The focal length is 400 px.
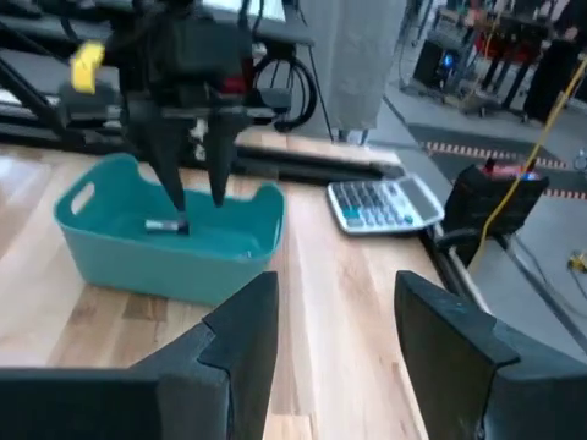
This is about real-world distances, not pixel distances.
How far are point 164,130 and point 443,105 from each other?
13.943 ft

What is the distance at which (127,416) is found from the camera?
0.038m

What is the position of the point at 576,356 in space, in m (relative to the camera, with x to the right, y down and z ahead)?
(1.181, 0.569, 1.627)

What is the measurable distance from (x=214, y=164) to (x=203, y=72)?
3.00 inches

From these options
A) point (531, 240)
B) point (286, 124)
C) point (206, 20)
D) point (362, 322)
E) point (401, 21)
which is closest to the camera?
point (206, 20)

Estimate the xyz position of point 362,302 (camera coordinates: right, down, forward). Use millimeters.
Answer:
(76, 91, 437)

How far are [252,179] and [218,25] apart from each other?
34.2cm

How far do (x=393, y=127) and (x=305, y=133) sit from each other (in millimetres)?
2024

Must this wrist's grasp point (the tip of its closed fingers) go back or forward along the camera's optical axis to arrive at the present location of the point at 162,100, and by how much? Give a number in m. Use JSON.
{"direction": "forward", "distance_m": 0.186}

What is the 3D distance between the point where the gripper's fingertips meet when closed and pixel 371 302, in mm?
346

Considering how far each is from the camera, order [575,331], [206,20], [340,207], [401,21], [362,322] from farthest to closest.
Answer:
[401,21], [575,331], [340,207], [362,322], [206,20]

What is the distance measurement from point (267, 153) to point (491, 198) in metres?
1.631

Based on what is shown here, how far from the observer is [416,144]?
9.975ft

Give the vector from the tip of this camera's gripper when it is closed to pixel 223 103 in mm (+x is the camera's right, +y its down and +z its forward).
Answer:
(-67, -111, 204)

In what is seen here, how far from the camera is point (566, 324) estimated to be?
1.779 m

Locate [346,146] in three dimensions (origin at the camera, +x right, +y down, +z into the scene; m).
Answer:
(0.103, -0.142, 0.767)

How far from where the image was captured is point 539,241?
2335mm

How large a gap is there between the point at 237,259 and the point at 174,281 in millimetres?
70

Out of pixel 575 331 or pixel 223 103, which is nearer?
pixel 223 103

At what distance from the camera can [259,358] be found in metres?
0.084

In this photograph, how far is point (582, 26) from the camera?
370.5 centimetres

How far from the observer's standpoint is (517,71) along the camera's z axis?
4154 mm

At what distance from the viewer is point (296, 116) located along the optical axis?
1.392 meters

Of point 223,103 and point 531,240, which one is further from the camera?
point 531,240

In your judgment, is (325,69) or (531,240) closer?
(325,69)

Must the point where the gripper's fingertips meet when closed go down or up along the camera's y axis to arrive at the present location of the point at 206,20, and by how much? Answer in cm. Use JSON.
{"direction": "up", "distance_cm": 15.2}

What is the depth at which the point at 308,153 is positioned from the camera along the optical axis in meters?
0.683
